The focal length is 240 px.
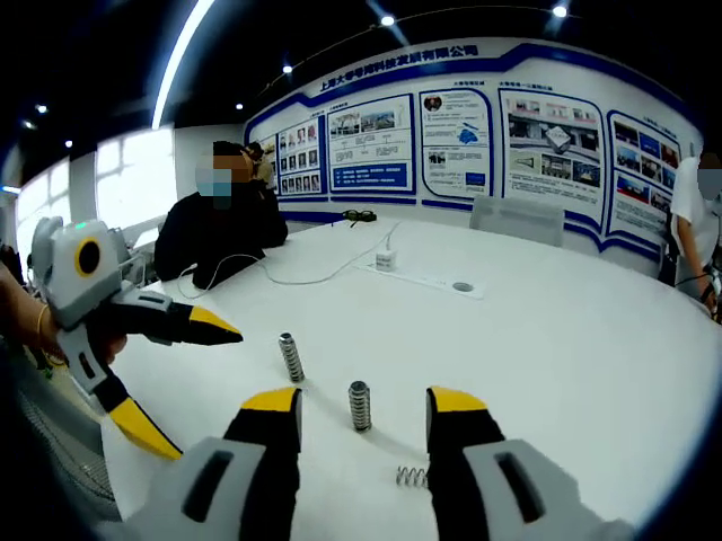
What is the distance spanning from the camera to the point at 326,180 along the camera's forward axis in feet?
9.405

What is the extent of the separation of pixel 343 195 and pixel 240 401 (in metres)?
2.838

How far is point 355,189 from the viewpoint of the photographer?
8.668ft

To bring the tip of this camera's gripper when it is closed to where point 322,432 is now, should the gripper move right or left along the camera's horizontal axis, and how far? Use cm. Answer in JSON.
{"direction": "left", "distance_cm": 4.2}

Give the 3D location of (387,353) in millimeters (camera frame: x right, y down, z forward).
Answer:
(26, 89, 272)

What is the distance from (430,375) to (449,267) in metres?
0.338

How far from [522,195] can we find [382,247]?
166.6cm

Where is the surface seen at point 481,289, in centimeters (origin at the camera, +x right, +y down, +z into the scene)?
(22.0, 2.0, 41.2)

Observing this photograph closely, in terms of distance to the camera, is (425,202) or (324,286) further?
(425,202)

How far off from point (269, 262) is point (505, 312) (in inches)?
22.20

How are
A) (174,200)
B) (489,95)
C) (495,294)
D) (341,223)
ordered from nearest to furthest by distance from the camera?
1. (495,294)
2. (341,223)
3. (489,95)
4. (174,200)

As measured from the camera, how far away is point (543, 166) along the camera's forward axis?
1356 mm

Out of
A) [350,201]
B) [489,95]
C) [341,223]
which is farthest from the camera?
[350,201]

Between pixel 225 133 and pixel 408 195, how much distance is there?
158.85 inches

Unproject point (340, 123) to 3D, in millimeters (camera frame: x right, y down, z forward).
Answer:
(-302, -1868, 2400)

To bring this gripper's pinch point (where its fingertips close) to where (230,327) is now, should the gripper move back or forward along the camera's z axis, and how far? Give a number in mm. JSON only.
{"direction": "forward", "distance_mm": 42}

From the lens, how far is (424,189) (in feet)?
7.016

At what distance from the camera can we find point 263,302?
0.395m

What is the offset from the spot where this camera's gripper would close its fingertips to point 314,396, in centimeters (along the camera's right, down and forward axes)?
(-5.5, 5.6, 8.7)

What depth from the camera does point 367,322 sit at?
0.332 meters

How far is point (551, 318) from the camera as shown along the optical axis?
0.989 ft

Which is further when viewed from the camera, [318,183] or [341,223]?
[318,183]

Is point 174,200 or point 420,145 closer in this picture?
point 420,145

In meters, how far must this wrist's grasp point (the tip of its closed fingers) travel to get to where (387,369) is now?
0.129

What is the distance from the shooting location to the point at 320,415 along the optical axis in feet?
0.626

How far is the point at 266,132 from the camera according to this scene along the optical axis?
3.266 m

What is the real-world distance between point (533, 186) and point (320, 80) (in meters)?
2.830
